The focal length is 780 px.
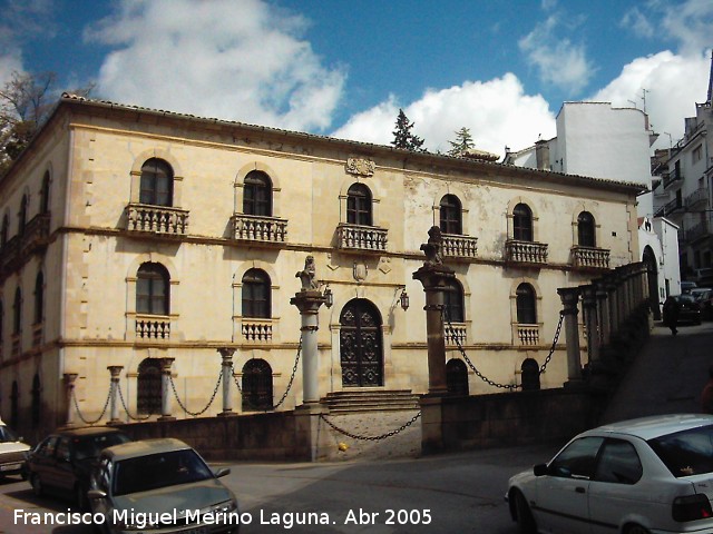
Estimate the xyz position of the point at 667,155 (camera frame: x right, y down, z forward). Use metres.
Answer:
(28.10, -10.11, 70.06)

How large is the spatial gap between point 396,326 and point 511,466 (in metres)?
15.6

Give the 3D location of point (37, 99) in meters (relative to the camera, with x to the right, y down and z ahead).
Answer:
(-16.50, -8.67, 40.12)

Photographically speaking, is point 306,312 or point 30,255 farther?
point 30,255

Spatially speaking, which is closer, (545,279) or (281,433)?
(281,433)

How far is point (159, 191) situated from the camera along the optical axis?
86.6ft

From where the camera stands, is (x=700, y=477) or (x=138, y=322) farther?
(x=138, y=322)

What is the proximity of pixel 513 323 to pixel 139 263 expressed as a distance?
15.5 meters

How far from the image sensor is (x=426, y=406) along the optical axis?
17703mm

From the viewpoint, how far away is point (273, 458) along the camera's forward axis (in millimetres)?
19672

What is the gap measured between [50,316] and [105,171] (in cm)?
504

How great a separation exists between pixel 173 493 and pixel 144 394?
15.8m

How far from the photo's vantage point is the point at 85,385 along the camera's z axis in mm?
23984

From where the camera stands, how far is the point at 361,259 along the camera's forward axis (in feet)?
96.3

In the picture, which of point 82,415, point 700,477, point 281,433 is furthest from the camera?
point 82,415

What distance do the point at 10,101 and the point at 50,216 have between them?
55.8ft

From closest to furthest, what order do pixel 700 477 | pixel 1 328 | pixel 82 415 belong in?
pixel 700 477
pixel 82 415
pixel 1 328

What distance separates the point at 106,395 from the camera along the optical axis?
24141 mm

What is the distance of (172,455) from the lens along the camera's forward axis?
10969 mm

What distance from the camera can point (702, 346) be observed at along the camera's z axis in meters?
20.4

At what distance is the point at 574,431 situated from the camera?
696 inches

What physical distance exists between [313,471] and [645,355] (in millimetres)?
9782

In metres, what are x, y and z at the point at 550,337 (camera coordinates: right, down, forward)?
(8.34, 3.04, 33.31)
